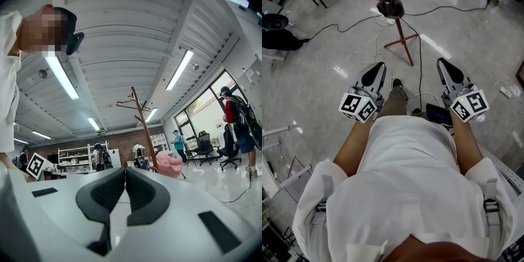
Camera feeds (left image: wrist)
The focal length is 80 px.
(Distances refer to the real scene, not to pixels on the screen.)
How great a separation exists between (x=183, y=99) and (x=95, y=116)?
4.012 metres

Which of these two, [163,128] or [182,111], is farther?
[163,128]

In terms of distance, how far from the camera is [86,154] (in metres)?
3.858

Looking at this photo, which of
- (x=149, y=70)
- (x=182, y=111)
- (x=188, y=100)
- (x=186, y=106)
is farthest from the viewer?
(x=182, y=111)

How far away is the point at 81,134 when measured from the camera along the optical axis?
3938mm

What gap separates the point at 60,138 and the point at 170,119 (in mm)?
7167

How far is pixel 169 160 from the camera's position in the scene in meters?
2.164

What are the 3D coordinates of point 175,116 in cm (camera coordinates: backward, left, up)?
(-429.0, -268.7, 87.1)

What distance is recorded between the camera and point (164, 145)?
4664mm

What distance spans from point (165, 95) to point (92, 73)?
2640 millimetres

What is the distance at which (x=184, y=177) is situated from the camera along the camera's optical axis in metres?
1.772

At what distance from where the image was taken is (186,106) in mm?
3305

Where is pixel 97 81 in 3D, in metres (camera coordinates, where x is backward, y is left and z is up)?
(-1.634, 0.837, 1.259)

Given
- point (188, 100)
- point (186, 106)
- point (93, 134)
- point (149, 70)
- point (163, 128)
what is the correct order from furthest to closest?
point (163, 128) → point (93, 134) → point (186, 106) → point (188, 100) → point (149, 70)

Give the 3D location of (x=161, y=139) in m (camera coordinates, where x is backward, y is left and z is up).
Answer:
(-4.711, -1.895, -0.570)

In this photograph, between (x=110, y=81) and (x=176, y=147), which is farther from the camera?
(x=176, y=147)

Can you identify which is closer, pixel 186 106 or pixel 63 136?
pixel 186 106

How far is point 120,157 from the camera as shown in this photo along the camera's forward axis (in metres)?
4.250

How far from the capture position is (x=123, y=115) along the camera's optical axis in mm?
3611

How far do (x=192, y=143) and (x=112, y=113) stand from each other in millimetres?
4226

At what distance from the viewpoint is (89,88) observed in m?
1.775

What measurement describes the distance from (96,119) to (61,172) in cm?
363.0

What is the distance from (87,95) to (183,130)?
476.0cm
